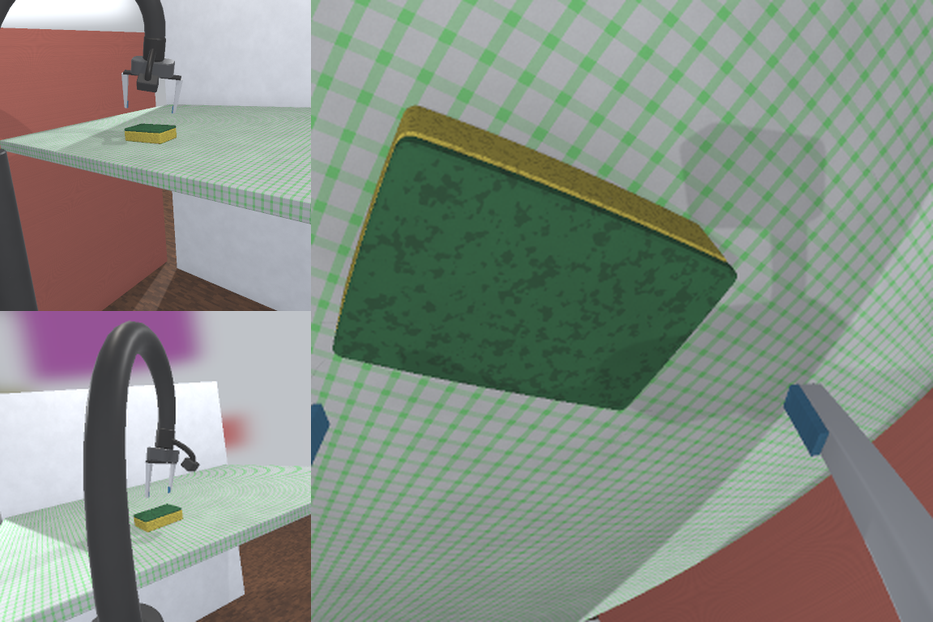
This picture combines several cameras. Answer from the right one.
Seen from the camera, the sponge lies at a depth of 4.9 inches.
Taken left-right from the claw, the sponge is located 0.3 inches left.
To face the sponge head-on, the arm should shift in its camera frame up.
